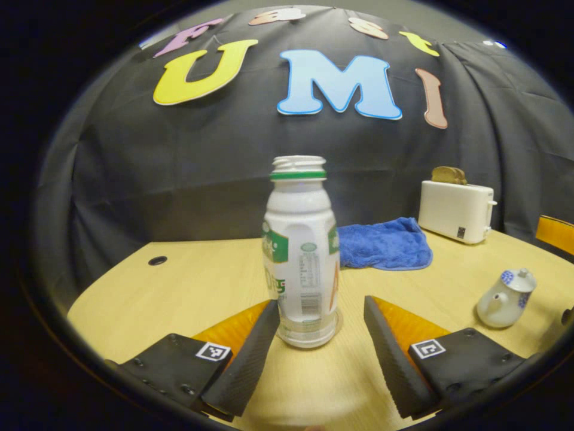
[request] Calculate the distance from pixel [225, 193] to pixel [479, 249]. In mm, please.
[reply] 715 mm
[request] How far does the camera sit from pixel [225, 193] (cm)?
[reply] 49.2 cm
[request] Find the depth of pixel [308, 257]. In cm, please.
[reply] 12.4 cm
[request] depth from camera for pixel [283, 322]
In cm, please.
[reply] 15.1 cm
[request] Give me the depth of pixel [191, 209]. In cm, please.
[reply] 49.6 cm
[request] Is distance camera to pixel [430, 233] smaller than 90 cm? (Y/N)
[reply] Y
